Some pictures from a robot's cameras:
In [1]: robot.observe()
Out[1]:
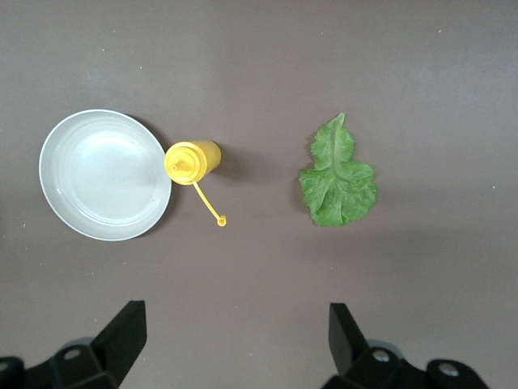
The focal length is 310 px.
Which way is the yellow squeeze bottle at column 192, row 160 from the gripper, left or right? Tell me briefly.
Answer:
My answer: left.
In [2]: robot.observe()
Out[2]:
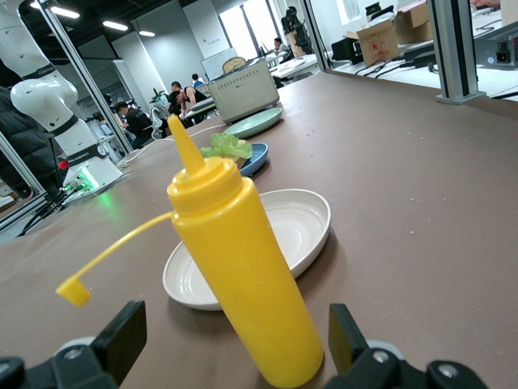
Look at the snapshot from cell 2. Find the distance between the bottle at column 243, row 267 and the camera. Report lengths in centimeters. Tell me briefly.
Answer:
It's roughly 16.0 cm from the lens.
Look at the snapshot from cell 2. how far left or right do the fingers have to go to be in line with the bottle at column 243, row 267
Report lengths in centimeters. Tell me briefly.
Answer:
Estimate: 0.2 cm to the right.
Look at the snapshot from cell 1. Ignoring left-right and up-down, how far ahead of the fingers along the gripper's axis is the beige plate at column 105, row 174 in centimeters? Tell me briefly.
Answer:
Close to 32.9 cm.
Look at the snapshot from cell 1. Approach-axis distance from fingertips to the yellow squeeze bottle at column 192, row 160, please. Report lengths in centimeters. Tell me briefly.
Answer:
The yellow squeeze bottle at column 192, row 160: 17.9 cm.
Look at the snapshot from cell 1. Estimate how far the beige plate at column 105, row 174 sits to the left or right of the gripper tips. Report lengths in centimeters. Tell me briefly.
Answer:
22.7 cm to the left or so.
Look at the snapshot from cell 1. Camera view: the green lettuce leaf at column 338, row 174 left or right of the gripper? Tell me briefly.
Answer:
The answer is right.
